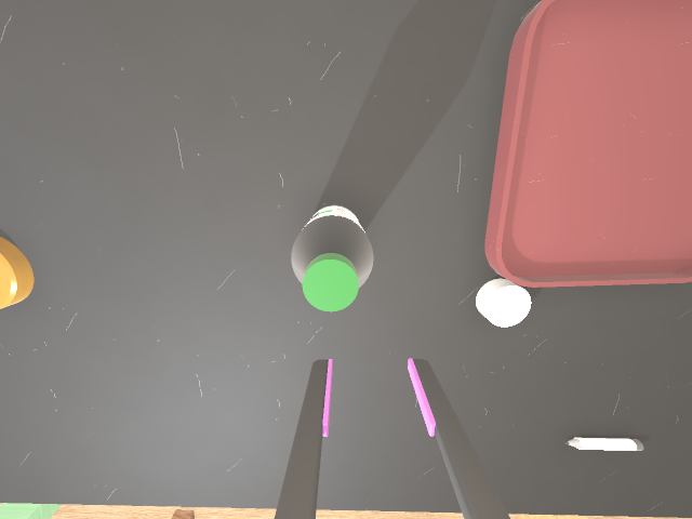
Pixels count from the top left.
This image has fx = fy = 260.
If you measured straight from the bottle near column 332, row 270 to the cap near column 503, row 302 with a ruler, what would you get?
10.3 inches
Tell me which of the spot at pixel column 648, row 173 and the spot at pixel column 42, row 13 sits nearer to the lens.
The spot at pixel column 42, row 13
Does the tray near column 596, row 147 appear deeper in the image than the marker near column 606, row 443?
No
